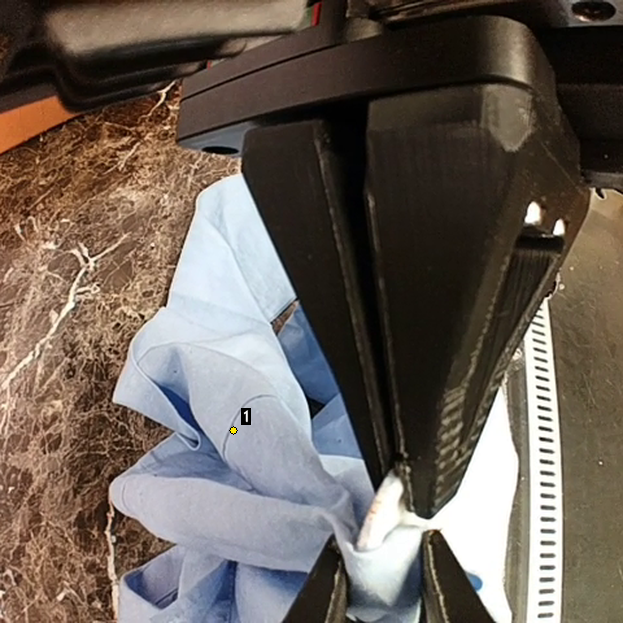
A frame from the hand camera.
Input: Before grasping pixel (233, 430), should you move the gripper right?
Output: no
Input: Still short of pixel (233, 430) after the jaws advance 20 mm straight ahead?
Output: yes
